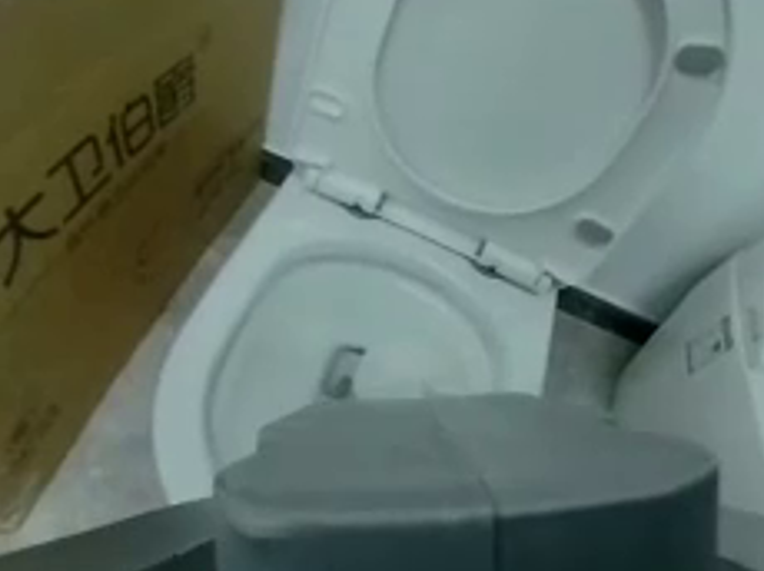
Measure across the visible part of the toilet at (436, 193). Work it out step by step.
Physical size ≈ 35.0 cm
Opposite edges: (294, 132), (595, 263)
Size in the image = √((595 - 294)² + (263 - 132)²) = 328 px
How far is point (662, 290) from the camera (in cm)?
98.3
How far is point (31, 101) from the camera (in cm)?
34.3
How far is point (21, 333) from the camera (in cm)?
42.9
